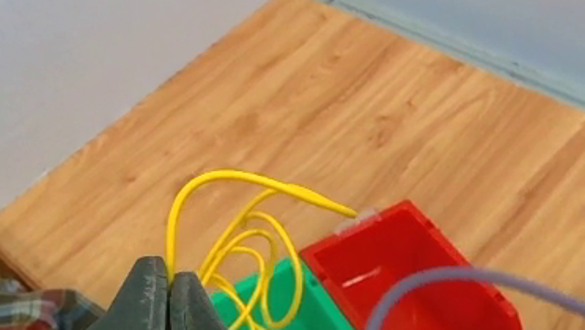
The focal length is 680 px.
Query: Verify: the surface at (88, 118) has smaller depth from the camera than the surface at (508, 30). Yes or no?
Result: yes
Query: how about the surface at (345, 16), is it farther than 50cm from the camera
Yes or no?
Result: yes
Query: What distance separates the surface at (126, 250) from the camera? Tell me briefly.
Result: About 71.9cm from the camera.
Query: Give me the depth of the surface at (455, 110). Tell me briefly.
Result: It's roughly 84.8cm from the lens.
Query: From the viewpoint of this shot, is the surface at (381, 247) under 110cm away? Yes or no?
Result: yes
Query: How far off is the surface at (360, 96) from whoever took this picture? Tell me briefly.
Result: It's roughly 86.9cm from the lens.
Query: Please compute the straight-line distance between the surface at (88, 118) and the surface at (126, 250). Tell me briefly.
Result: It's about 18.9cm.
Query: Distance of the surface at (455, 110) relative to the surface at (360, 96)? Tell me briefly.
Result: 11.0cm
